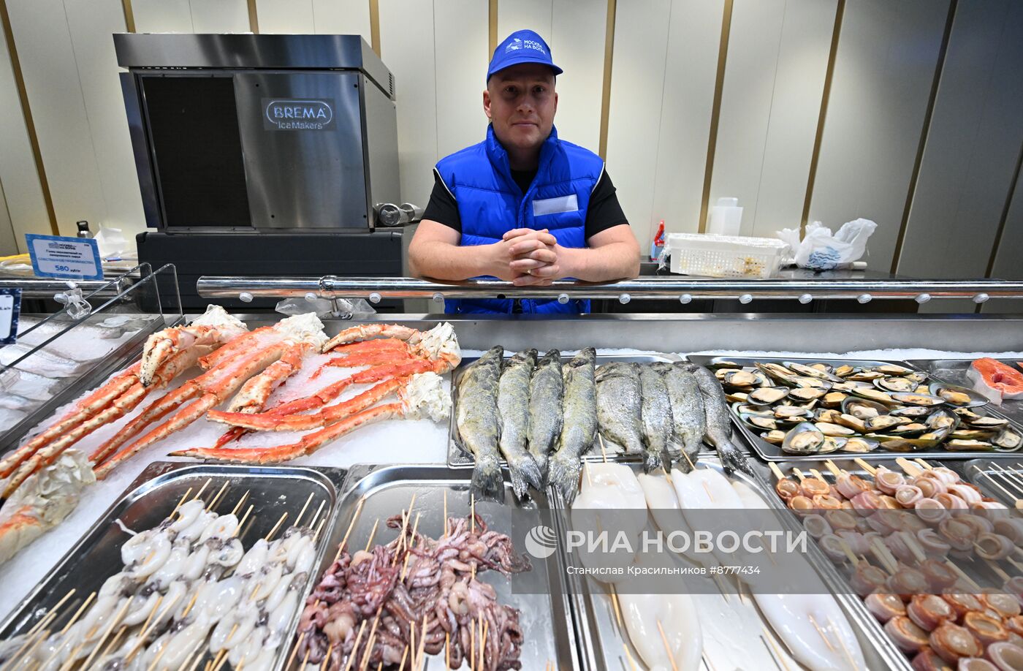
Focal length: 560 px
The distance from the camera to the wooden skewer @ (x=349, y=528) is 98.3 cm.
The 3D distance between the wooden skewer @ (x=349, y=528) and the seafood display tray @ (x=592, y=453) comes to 48.3 cm.
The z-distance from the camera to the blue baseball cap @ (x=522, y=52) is 145.0 cm.
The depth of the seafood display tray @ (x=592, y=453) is 112.7 cm.
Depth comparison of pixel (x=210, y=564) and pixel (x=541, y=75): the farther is pixel (x=541, y=75).
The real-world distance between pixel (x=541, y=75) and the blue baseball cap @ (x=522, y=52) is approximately 8.5 cm.
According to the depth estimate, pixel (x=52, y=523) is 93.6 cm from the camera.
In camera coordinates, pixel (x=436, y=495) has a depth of 105.3 cm.
